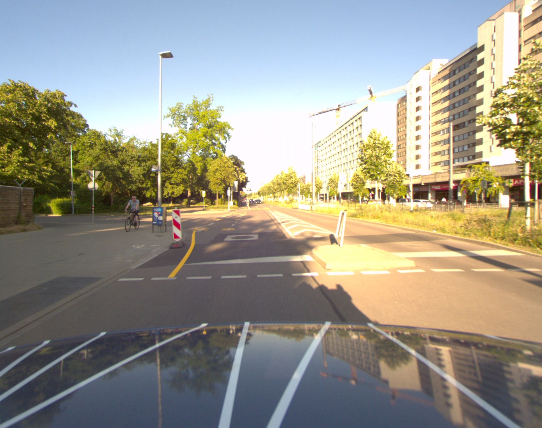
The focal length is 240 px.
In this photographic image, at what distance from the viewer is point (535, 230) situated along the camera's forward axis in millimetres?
8312

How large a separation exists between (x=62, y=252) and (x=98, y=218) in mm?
17454

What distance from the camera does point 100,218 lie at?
21.6m

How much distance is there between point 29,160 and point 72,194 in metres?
18.3

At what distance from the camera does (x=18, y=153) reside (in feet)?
32.8

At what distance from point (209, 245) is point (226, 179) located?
33164 millimetres

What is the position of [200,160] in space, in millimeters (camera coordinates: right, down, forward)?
(-12570, -9358, 40461)

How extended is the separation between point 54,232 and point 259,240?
10.6 m

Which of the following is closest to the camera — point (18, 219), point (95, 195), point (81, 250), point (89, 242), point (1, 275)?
point (1, 275)

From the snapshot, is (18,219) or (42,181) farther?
(42,181)

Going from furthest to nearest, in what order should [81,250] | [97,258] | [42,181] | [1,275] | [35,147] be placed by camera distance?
[35,147], [42,181], [81,250], [97,258], [1,275]

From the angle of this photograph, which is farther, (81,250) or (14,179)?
(14,179)

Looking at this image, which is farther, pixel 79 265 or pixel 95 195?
pixel 95 195

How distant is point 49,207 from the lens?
27.3m

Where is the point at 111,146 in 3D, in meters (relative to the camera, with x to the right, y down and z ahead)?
(-19.63, -8.31, 27.08)

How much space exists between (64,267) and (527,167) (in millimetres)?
28776

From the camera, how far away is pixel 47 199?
2858 cm

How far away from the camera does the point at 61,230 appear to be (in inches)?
479

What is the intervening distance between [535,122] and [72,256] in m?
14.7

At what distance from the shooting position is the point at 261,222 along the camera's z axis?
17283mm

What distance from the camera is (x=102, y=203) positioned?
2848 centimetres

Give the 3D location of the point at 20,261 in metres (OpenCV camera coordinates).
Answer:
(-6.85, 1.31, 5.91)

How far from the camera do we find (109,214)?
28.1 meters
